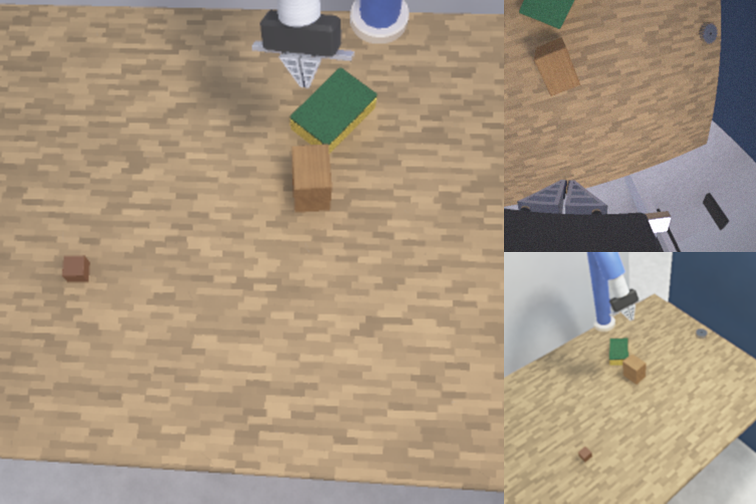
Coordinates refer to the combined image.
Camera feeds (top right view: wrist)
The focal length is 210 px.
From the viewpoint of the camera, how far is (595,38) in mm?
348

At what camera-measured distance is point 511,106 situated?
1.173ft

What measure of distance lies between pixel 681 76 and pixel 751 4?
290 mm

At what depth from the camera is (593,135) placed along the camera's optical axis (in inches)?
18.85

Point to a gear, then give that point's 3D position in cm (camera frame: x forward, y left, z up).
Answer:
(708, 32), at (41.5, -18.8, 20.3)

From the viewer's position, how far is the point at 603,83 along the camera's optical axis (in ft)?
1.343

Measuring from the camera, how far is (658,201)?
2.310 m

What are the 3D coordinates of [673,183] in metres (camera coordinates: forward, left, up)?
(2.175, -0.486, -0.624)

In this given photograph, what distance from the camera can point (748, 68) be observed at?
528 millimetres

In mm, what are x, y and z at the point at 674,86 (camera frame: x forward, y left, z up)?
(485, -109, 92)

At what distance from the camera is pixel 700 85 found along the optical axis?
51.8cm

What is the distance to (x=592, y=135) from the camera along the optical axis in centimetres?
47.8

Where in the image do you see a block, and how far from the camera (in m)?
[555, 66], 0.274 m
